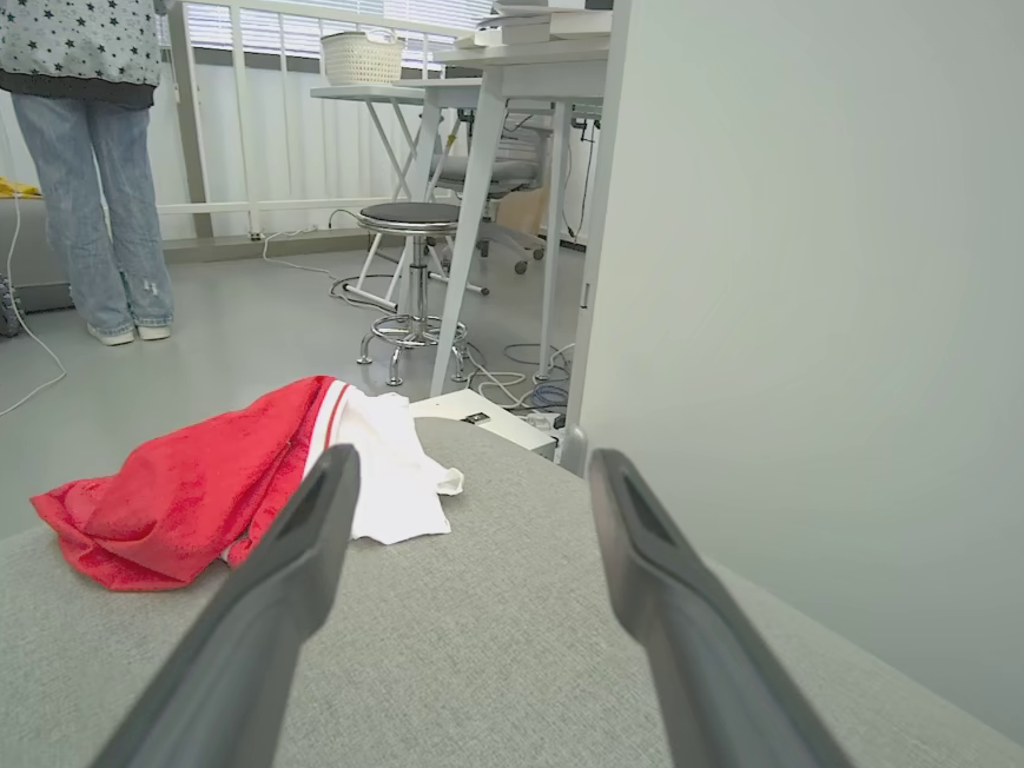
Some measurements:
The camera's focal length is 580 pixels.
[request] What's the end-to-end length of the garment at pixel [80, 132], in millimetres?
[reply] 636 mm
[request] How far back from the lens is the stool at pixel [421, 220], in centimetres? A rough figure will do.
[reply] 142 cm
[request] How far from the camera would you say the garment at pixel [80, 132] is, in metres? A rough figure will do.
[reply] 1.48 m
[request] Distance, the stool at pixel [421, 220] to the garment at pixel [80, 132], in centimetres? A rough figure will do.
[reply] 94 cm
